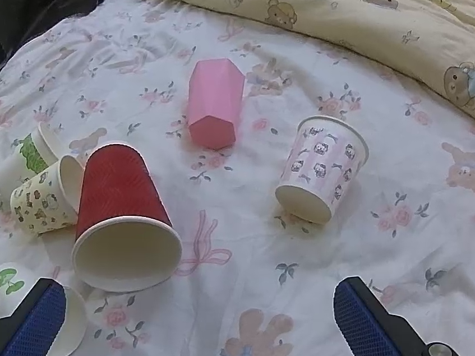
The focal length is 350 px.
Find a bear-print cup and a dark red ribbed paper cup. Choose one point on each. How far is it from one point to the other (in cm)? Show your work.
Bear-print cup: at (330, 149), depth ≈ 26.6 cm
Dark red ribbed paper cup: at (127, 246), depth ≈ 26.9 cm
Difference across the image ≈ 18.1 cm
Depth difference = 26.9 - 26.6 = 0.3 cm
Distance = √(difference across the image² + depth difference²) = √(18.1² + 0.3²) = 18.1 cm
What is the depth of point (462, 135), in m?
0.290
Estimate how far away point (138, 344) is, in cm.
25.4
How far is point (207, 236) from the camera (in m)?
0.306
